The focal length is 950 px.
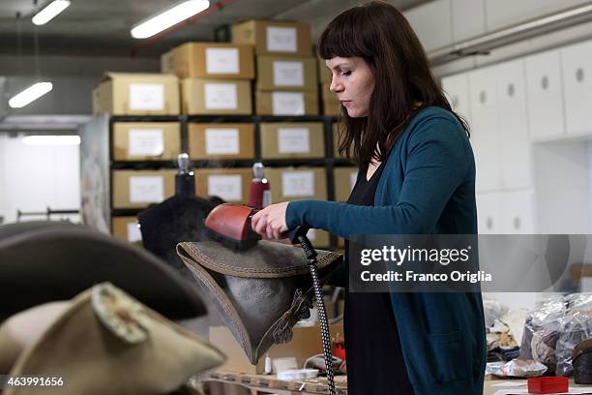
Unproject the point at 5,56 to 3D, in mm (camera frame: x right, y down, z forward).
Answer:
(-2951, -1429, 9664)

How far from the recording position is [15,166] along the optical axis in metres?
12.4

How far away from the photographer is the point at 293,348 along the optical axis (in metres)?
2.89

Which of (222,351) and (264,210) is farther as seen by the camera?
(264,210)

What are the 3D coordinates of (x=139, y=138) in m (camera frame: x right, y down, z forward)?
(-1.17, -0.44, 7.15)

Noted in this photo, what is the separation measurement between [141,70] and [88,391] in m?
9.98

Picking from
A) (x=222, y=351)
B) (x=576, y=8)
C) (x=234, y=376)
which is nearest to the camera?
(x=222, y=351)

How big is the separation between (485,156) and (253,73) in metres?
1.97

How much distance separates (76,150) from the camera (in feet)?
42.0

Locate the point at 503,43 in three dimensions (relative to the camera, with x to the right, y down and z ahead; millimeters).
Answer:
(1429, -1062, 6555)

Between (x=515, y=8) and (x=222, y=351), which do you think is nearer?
(x=222, y=351)

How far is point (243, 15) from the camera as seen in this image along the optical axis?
8.86 m

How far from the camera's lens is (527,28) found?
6.16 metres

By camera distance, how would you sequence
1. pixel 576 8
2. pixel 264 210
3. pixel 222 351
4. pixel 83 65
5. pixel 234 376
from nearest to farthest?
pixel 222 351 → pixel 264 210 → pixel 234 376 → pixel 576 8 → pixel 83 65

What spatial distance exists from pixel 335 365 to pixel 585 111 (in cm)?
361

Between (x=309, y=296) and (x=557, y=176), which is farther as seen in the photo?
(x=557, y=176)

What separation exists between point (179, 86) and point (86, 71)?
9.86 feet

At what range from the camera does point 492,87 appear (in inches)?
258

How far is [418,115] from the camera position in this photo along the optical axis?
159cm

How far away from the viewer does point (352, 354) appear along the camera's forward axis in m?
1.66

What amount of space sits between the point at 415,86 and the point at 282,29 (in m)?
6.10

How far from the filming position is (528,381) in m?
2.15

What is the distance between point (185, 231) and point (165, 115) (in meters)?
4.35
